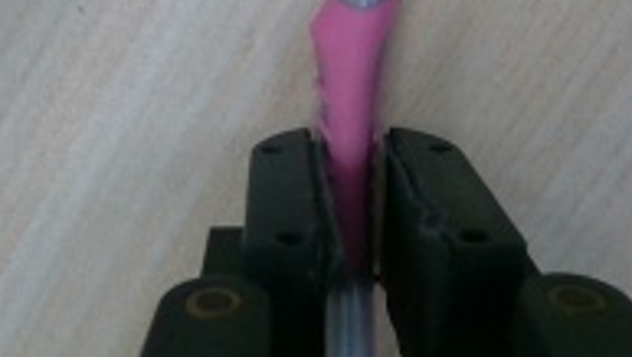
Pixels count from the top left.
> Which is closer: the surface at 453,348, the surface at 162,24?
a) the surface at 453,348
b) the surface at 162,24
a) the surface at 453,348
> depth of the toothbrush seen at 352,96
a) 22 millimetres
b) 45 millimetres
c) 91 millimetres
c) 91 millimetres
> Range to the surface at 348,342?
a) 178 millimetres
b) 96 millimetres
b) 96 millimetres
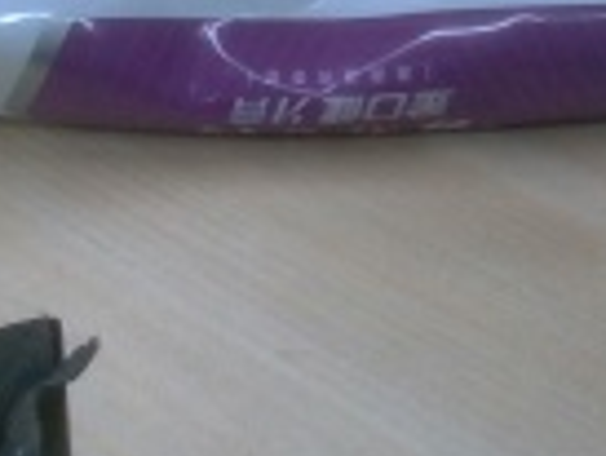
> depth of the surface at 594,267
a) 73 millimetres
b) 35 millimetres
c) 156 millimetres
c) 156 millimetres
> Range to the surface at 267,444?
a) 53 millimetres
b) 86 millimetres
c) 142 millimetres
c) 142 millimetres
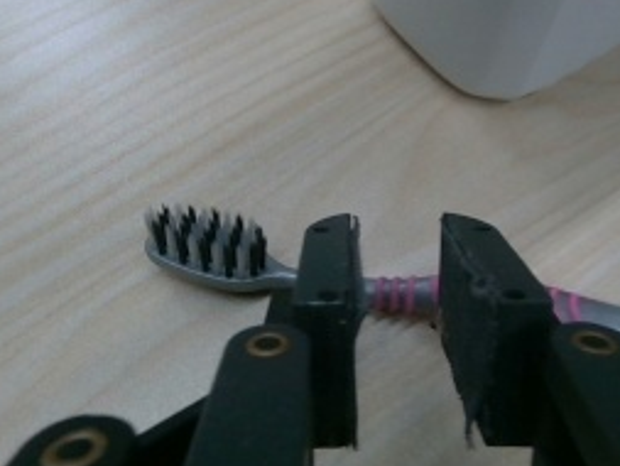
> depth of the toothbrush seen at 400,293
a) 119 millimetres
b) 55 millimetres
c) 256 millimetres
a) 119 millimetres
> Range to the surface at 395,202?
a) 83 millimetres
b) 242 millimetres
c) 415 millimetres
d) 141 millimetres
d) 141 millimetres
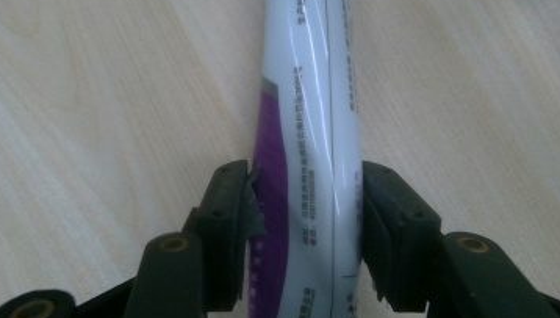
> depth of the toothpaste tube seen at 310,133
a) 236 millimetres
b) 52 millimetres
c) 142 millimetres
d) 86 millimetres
d) 86 millimetres
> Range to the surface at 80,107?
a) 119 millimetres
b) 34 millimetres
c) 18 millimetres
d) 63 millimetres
a) 119 millimetres
